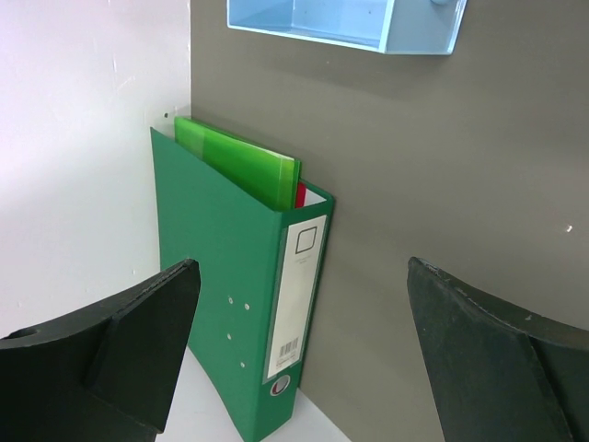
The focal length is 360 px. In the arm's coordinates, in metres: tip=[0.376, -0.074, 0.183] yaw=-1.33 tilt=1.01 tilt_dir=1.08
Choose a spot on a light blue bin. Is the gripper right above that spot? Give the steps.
Light blue bin: at (387, 27)
Spot straight below the gripper: (482, 208)
Gap right in the picture ≈ -0.025 m
Gap up in the picture ≈ 0.106 m
Picture right, in the arm's axes = (cos(yaw), sin(yaw)) = (cos(-1.33), sin(-1.33)) = (0.238, -0.971)
Picture up, in the arm's axes = (-sin(yaw), cos(yaw)) = (0.971, 0.238)
Move = gap right × picture right + gap up × picture up = -0.025 × (0.238, -0.971) + 0.106 × (0.971, 0.238) = (0.097, 0.050) m
Goal = tip + move = (0.376, -0.074) + (0.097, 0.050) = (0.473, -0.024) m
Distance to move = √(0.097² + 0.050²) = 0.109 m
Lined up (within 0.02 m)? 0.109 ≥ 0.02, so no
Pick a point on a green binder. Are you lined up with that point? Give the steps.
Green binder: at (259, 253)
Spot straight below the gripper: (482, 208)
Gap right in the picture ≈ -0.155 m
Gap up in the picture ≈ -0.057 m
Picture right, in the arm's axes = (cos(yaw), sin(yaw)) = (cos(-1.33), sin(-1.33)) = (0.238, -0.971)
Picture up, in the arm's axes = (-sin(yaw), cos(yaw)) = (0.971, 0.238)
Move = gap right × picture right + gap up × picture up = -0.155 × (0.238, -0.971) + (-0.057) × (0.971, 0.238) = (-0.092, 0.137) m
Goal = tip + move = (0.376, -0.074) + (-0.092, 0.137) = (0.284, 0.063) m
Distance to move = √((-0.092)² + 0.137²) = 0.165 m
Lined up (within 0.02 m)? 0.165 ≥ 0.02, so no
